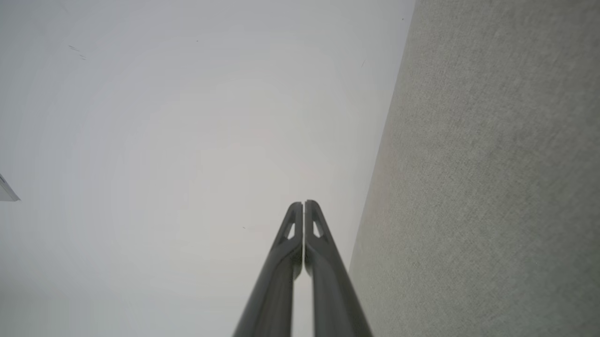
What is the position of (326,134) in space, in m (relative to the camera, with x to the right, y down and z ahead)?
(0.067, -0.078, 0.550)

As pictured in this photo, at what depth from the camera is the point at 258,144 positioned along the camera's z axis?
0.558m

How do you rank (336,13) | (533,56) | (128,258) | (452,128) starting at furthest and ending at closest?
(128,258) → (336,13) → (452,128) → (533,56)

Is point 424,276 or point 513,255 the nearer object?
point 513,255

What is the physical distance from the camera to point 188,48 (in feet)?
1.488

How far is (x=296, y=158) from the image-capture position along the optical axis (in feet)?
1.895

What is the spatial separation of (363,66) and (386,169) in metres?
0.273

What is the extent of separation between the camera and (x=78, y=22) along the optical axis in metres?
0.411

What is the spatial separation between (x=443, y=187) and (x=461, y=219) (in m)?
0.033

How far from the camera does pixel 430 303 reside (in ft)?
0.706

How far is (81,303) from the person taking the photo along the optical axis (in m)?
0.741

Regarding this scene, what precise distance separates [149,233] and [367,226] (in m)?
0.599

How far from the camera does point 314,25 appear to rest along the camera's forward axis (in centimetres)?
45.8

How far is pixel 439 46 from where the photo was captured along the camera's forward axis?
0.218 meters

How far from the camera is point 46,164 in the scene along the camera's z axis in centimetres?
53.2

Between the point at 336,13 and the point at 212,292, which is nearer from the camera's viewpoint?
the point at 336,13

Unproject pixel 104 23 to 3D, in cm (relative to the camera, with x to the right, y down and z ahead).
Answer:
(-36.9, -27.2, 41.8)

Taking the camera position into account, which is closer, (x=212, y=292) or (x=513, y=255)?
(x=513, y=255)

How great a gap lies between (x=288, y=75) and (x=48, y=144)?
1.902 feet

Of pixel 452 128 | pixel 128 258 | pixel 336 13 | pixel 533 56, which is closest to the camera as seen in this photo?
pixel 533 56

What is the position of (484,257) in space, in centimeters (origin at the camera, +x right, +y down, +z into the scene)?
(13.0, 6.3, 15.6)

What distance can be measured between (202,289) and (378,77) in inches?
32.64

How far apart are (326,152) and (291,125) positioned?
0.364ft
